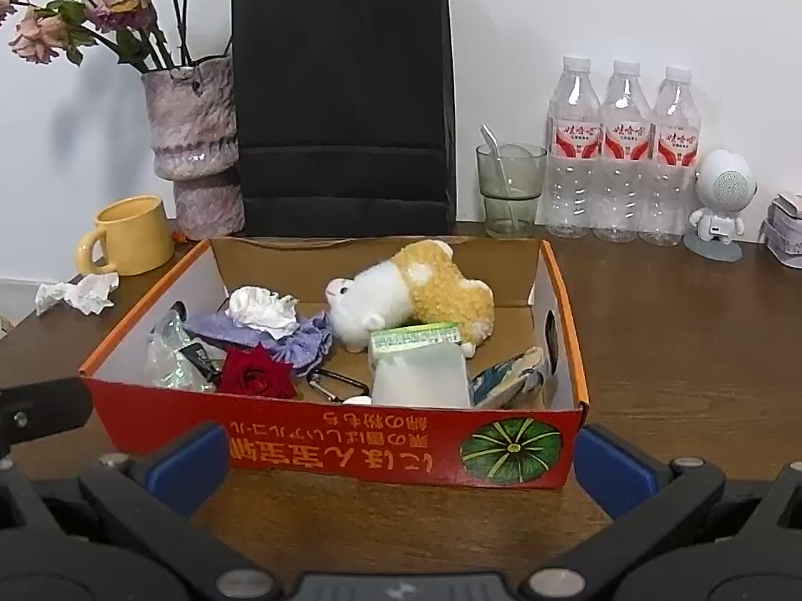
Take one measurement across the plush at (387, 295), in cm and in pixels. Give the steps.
Physical span: about 13.9 cm
Endpoints: (325, 292), (492, 300)
Apparent span = sqrt((492 - 325)^2 + (300 - 292)^2) = 167 px
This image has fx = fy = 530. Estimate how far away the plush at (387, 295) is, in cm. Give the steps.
Depth = focal length * physical span / apparent span = 530 * 13.9 / 167 = 44.1 cm
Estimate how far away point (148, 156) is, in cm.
77.1
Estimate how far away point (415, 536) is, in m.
0.292
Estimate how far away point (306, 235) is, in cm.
64.6
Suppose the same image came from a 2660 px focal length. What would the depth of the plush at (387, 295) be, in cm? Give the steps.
Depth = focal length * physical span / apparent span = 2660 * 13.9 / 167 = 221.4 cm
